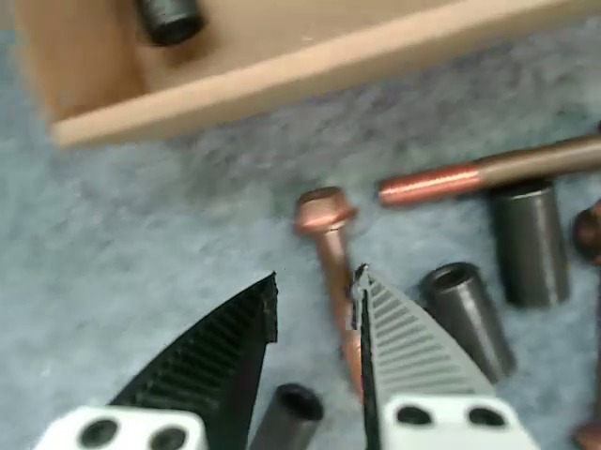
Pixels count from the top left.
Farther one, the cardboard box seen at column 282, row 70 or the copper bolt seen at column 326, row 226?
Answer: the copper bolt
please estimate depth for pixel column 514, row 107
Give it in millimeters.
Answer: 127 mm
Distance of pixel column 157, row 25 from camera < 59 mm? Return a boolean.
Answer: false
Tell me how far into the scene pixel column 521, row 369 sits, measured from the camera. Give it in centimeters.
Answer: 14.1 cm
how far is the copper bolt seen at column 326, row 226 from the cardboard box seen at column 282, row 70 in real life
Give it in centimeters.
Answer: 5.4 cm
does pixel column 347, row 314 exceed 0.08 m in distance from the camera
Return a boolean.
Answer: true
